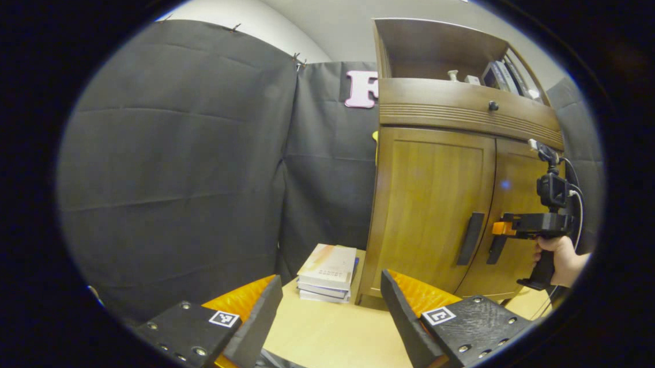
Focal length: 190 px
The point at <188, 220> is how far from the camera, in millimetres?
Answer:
Approximately 585 millimetres.
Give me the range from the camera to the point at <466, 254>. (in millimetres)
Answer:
The depth is 306 millimetres.
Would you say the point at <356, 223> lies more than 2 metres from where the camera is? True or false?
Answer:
false
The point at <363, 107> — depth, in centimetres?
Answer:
99.9 centimetres, roughly.
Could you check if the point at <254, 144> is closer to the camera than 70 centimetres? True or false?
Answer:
false
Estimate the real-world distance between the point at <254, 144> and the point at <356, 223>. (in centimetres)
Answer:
72.2 centimetres
